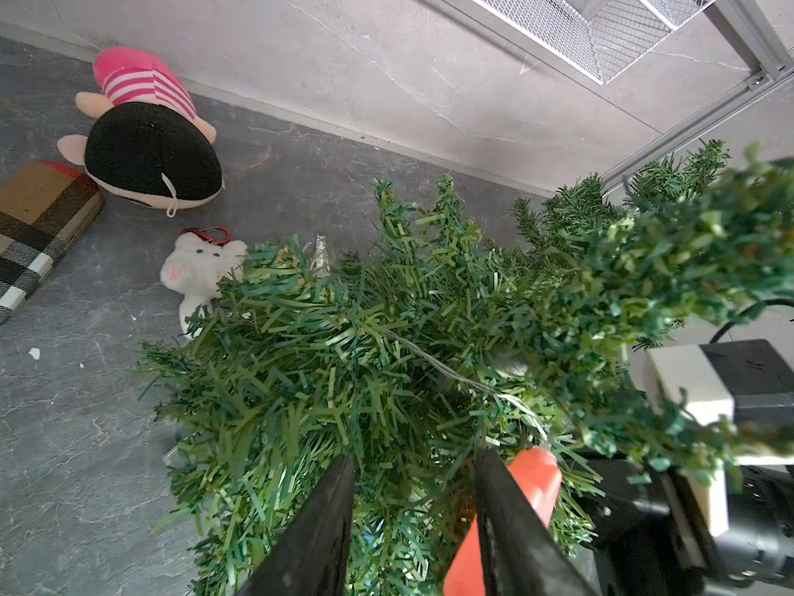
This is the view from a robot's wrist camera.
**Question:** In the camera view, does sliding the plaid brown roll toward the white plush mean moving it right or left?
**Answer:** right

**Question:** Suppose the image is mirrored across its vertical midline. Is the plaid brown roll then right or left of centre?
**Answer:** right

**Question:** Is the white plush lost if only the right half of the frame is kept?
**Answer:** yes

**Question:** To approach the plush doll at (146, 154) from its side facing away from the gripper, should you come in from the right or left, in the camera's view?
**Answer:** left

**Question:** Is it true that the plush doll is anywhere but the right half of the image?
**Answer:** yes

